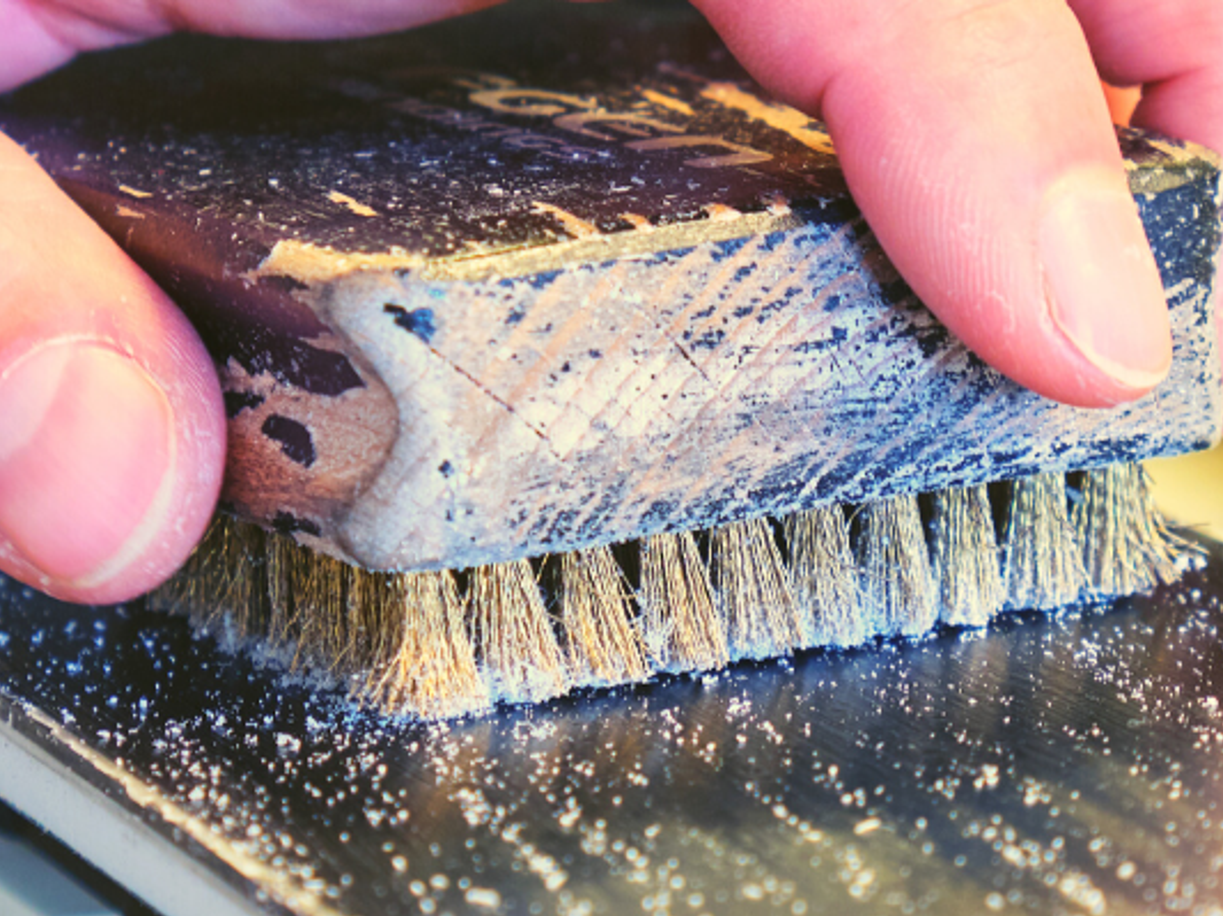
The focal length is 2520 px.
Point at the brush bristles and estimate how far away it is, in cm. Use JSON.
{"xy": [671, 598], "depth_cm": 23.1}
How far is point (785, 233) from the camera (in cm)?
20.8
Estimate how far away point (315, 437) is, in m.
0.20
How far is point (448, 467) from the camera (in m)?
0.20
